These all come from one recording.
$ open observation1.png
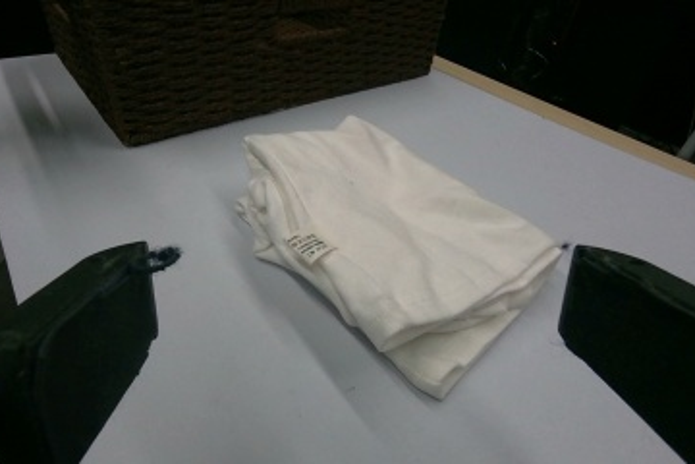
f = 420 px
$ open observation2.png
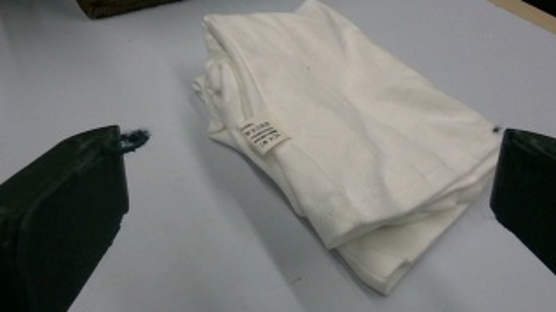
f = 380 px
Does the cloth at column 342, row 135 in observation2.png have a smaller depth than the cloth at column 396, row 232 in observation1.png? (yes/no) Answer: yes
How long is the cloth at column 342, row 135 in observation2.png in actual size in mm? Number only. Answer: 189
